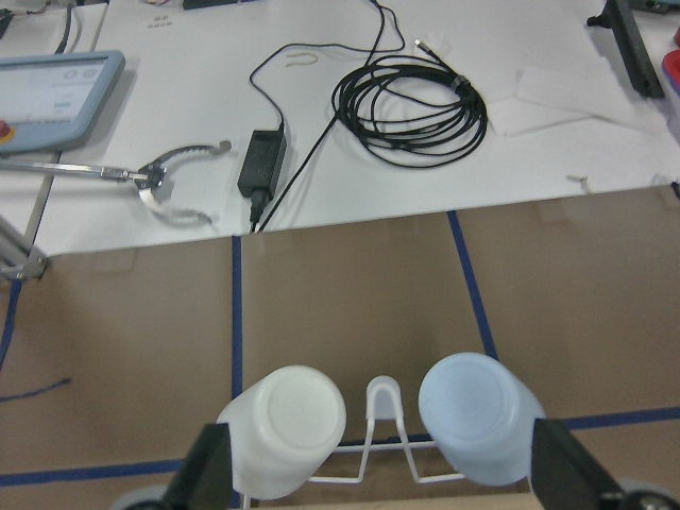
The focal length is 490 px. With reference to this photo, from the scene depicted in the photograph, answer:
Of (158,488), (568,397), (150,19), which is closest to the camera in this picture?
(158,488)

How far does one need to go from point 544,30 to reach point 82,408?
844mm

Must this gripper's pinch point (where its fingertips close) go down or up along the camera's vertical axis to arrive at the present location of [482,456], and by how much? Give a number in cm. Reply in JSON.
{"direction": "down", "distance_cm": 5.4}

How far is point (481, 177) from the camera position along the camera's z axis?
25.85 inches

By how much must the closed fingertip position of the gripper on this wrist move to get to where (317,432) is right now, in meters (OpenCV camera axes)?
(-0.026, 0.045, 0.125)

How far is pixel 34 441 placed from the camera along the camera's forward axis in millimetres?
446

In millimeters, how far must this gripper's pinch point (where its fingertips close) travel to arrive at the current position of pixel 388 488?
276

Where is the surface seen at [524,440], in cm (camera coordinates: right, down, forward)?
(10.3, 10.5, 28.1)

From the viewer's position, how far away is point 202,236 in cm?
64.4

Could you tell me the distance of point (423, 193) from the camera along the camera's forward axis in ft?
2.14

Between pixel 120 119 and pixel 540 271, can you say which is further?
pixel 120 119

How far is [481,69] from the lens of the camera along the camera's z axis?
77.0 cm

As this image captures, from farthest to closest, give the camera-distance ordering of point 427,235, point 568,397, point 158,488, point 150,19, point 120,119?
point 150,19, point 120,119, point 427,235, point 568,397, point 158,488

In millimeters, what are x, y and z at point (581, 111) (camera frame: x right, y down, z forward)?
(341, -205, 703)

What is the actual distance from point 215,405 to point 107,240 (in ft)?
1.06

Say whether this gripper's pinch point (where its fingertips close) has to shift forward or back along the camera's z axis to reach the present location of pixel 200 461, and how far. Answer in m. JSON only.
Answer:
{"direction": "back", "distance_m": 0.039}

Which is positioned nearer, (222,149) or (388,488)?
(388,488)

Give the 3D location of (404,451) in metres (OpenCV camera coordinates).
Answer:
(0.052, 0.165, 0.415)

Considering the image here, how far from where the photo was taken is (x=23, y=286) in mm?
533

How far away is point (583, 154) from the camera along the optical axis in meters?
0.66

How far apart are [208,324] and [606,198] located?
438 millimetres

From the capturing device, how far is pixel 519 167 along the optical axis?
2.168 feet

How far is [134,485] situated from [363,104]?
0.57 meters

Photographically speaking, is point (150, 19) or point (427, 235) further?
point (150, 19)

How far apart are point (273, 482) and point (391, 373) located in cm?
18.4

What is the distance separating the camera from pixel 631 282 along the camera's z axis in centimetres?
47.8

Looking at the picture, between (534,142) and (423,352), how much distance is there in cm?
38.2
